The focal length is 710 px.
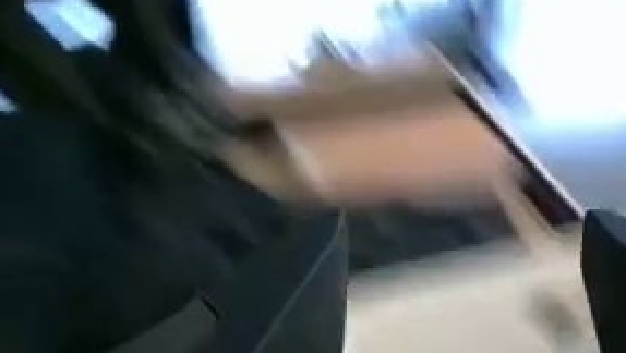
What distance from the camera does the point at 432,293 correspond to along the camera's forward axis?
28.5 cm

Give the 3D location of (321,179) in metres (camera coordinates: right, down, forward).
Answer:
(0.012, 0.003, 0.753)

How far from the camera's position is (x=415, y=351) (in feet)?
0.952

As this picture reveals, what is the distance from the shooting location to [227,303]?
0.246 ft

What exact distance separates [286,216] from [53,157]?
196mm

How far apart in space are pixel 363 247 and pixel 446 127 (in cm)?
26.4

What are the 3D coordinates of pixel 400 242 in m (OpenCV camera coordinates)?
(0.078, 0.058, 0.623)

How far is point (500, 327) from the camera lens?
0.972ft

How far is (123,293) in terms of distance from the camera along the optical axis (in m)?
0.567

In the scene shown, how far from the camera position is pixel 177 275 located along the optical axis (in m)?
0.571

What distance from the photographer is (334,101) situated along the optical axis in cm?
90.3

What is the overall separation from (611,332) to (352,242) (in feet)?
1.762

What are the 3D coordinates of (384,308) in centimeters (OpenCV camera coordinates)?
(2.9, 5.2, 28.3)

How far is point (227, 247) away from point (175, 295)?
0.061 metres

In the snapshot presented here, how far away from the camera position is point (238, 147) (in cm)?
83.1

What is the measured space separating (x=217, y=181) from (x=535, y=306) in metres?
0.472

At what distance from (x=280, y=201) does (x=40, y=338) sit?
0.232 metres

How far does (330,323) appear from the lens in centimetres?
9.3
